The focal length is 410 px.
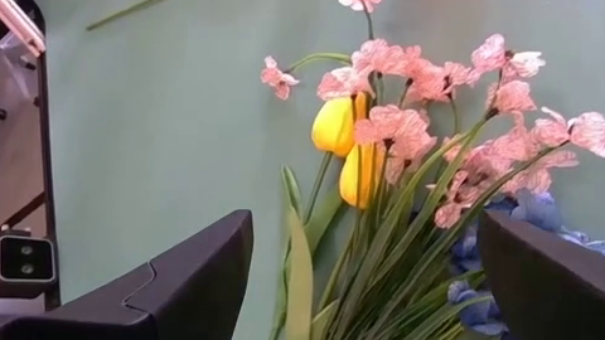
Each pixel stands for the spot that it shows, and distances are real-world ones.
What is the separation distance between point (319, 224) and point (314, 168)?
4.4 centimetres

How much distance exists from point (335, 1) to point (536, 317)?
30.1 centimetres

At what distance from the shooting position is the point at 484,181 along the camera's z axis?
0.646ft

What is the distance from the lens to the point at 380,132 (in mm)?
207

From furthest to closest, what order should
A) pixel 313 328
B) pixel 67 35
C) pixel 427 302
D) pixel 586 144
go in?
pixel 67 35 → pixel 313 328 → pixel 427 302 → pixel 586 144

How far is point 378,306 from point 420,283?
0.98 inches

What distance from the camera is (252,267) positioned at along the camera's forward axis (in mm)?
288

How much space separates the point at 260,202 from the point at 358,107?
0.114 meters

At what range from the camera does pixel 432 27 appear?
276 mm

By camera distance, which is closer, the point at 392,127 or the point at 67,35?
the point at 392,127

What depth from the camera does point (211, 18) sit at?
0.404 meters

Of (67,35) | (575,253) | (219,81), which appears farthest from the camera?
(67,35)

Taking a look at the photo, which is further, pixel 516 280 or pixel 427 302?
pixel 427 302

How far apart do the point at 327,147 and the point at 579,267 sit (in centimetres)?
19.9

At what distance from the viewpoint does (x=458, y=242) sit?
0.638 ft

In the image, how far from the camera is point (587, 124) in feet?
0.528

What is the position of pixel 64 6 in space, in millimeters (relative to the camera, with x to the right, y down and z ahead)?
(-322, -223, 580)

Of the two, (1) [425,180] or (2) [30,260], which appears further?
(2) [30,260]

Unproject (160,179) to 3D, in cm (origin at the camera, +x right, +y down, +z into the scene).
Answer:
(-12.1, 0.8, 36.6)

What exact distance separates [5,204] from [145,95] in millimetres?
2251

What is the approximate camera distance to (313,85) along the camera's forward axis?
313 mm

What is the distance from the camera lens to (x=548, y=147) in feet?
0.563

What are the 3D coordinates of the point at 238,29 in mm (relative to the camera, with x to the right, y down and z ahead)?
(-57, -128, 378)
